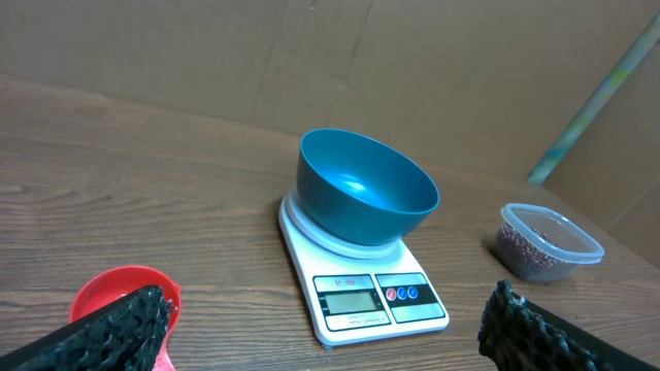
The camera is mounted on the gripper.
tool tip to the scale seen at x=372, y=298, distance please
about 247 mm
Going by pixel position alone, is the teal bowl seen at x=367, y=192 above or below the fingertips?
above
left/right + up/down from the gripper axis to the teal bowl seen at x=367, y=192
right 49 mm, down 134 mm
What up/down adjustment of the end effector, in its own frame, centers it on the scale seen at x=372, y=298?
down 170 mm
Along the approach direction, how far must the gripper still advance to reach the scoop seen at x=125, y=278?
about 113 mm
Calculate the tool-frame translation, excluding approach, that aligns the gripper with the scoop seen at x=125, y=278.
left 147 mm, down 92 mm
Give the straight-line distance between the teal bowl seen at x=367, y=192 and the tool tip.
about 361 mm
